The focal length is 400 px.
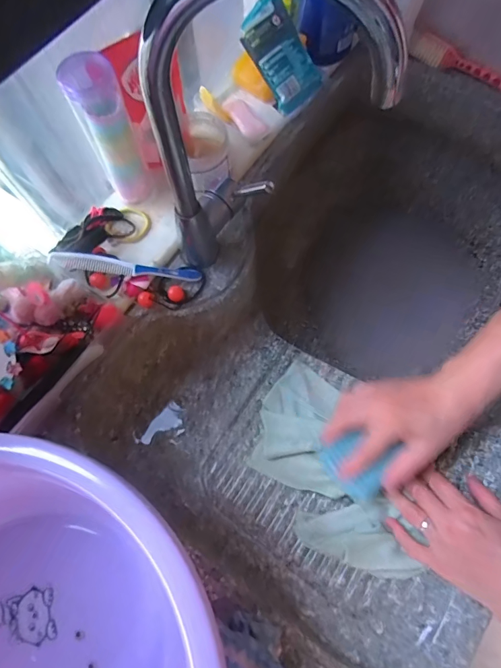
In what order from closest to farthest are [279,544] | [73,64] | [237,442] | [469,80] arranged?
[73,64] < [279,544] < [237,442] < [469,80]

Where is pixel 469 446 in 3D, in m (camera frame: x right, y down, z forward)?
(0.266, 0.136, 0.489)

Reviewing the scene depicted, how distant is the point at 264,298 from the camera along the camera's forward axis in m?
0.708

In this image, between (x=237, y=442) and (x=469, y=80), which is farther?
(x=469, y=80)

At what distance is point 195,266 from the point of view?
1.752 ft

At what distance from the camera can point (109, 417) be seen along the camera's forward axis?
0.566 metres

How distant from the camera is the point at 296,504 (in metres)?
0.497

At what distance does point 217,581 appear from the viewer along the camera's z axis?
427 mm

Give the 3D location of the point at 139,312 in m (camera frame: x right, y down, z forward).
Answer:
(-0.144, -0.028, 0.523)

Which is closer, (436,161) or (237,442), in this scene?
(237,442)

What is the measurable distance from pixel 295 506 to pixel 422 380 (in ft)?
0.719

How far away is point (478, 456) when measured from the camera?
0.480 metres

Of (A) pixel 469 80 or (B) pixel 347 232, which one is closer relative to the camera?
(A) pixel 469 80

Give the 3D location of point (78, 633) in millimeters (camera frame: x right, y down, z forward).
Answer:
(-178, 311, 416)

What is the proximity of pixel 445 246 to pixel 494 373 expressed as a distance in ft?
1.636

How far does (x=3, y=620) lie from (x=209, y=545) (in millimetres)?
221

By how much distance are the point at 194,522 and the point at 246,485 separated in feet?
0.260

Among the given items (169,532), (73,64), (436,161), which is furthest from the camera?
(436,161)

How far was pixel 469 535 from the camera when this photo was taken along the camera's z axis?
39.2 cm

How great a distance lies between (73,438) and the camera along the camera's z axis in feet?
1.616

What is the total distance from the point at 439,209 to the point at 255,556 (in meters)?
0.711

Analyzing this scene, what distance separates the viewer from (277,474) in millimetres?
513

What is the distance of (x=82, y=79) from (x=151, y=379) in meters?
0.379
